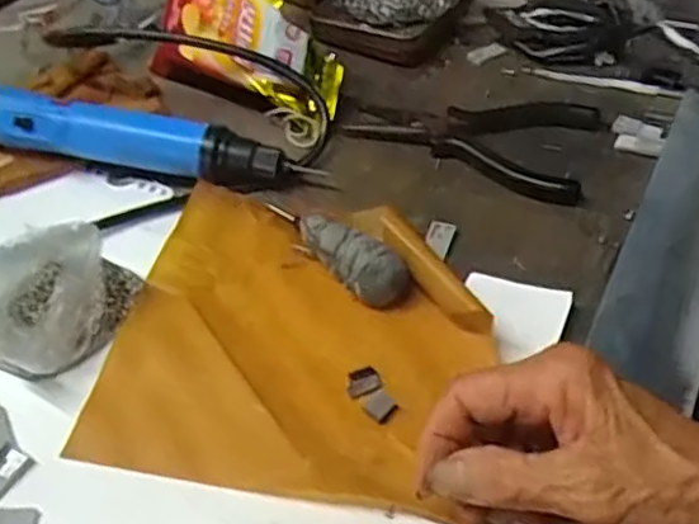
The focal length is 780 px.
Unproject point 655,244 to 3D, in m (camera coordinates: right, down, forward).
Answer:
(0.167, -0.010, 0.431)

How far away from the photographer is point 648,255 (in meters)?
0.425

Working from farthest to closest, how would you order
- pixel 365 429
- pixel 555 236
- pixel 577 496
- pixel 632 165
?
pixel 632 165, pixel 555 236, pixel 365 429, pixel 577 496

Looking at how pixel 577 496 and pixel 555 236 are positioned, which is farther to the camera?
pixel 555 236

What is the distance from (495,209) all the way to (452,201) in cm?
2.6

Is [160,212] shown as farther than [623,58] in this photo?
No

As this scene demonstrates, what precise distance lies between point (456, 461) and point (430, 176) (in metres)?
0.239

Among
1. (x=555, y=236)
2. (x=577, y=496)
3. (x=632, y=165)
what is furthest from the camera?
(x=632, y=165)

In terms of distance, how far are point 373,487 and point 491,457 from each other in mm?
68

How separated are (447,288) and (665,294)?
0.115 metres

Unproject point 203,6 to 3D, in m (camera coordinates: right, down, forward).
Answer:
(-0.101, -0.176, 0.538)

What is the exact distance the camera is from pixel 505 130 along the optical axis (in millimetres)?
514

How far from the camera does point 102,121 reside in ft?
1.592

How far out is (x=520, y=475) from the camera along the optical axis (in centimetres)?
26.5

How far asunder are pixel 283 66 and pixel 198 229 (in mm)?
134

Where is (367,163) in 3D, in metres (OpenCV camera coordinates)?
(0.011, -0.063, 0.501)

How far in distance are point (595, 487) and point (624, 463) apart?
14 mm

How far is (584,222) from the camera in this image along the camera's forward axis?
1.468 ft

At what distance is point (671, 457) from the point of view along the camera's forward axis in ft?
0.842

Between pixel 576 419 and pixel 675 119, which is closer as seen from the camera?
pixel 576 419

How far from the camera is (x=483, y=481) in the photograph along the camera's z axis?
0.273 meters

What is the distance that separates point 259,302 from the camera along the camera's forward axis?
412 mm

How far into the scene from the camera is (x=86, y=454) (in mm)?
351
